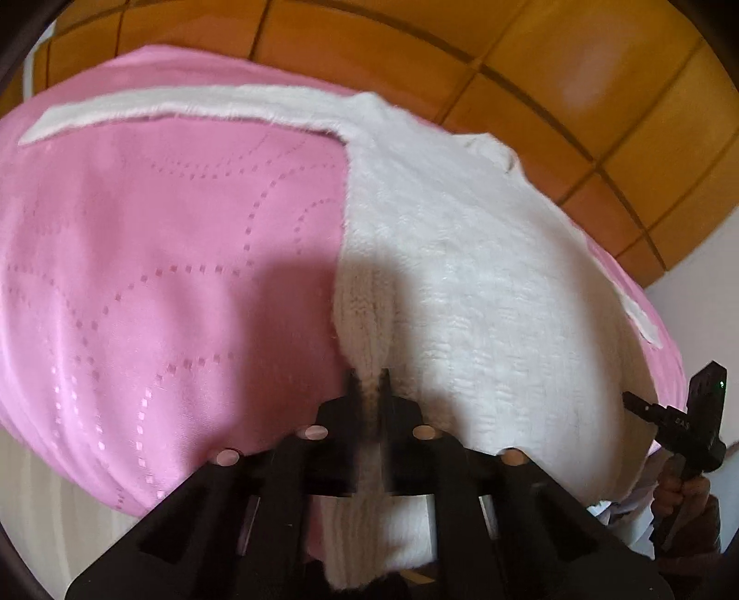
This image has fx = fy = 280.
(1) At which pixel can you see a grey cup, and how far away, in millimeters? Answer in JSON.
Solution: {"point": null, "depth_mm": null}
(2) Quick one: depth of the point at (558,117) in millimeters? No need to be exact. Answer in JSON.
Solution: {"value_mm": 387}
(3) Between the point at (317,65) and the point at (144,157), which is further from where the shot was taken? Answer in JSON.
Solution: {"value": "point at (317,65)"}
(4) is there a pink bedcover here
Answer in JSON.
Solution: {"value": true}
